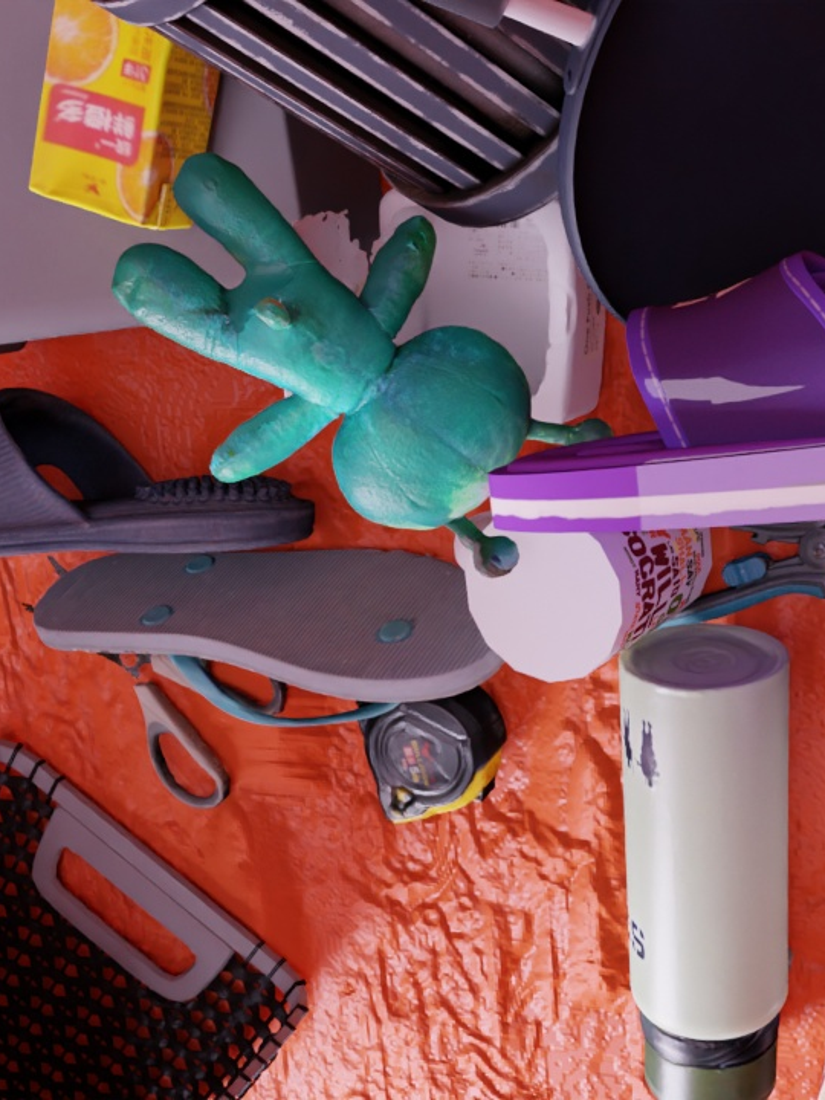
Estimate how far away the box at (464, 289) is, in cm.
60.2
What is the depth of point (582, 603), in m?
0.58
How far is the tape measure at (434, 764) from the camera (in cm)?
70.7
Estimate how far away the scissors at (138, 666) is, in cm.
76.5
